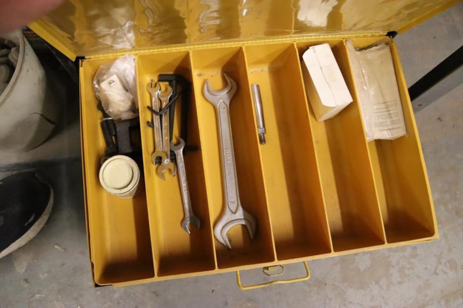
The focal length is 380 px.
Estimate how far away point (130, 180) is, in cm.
62.0
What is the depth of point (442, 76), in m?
0.639
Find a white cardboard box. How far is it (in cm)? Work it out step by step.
Position in the image: (324, 82)
Edges: (315, 46), (332, 117)
Size in pixels = √((332 − 315)² + (117 − 46)²) = 73 px
Actual size ≈ 12.5 cm
Depth = focal length × actual size ÷ size in pixels = 380 × 12.5 ÷ 73 = 65.1 cm
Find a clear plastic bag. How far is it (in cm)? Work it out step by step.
Position in the image: (377, 91)
Edges: (367, 47), (388, 139)
Size in pixels = √((388 − 367)² + (139 − 47)²) = 94 px
Actual size ≈ 16.5 cm
Depth = focal length × actual size ÷ size in pixels = 380 × 16.5 ÷ 94 = 66.7 cm
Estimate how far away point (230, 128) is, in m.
0.681
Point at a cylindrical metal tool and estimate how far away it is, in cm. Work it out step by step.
Position in the image: (259, 113)
Edges: (255, 84), (263, 144)
Size in pixels = √((263 − 255)² + (144 − 84)²) = 61 px
Actual size ≈ 10.7 cm
Depth = focal length × actual size ÷ size in pixels = 380 × 10.7 ÷ 61 = 66.7 cm
